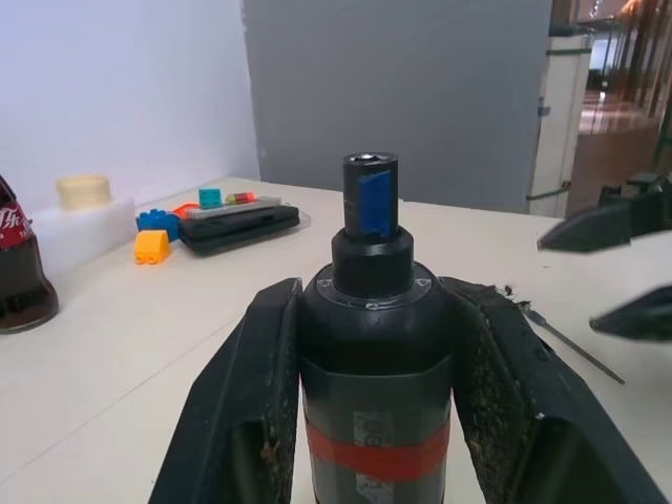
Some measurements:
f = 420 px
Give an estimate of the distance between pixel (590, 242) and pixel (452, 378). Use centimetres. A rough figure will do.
18 cm

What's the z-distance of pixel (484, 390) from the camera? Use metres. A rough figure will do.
0.07 m

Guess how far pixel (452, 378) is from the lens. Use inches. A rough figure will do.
3 in

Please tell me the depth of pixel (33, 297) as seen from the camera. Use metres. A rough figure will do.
0.38 m

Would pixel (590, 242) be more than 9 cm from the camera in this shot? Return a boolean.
True

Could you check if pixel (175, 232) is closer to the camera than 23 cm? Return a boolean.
False

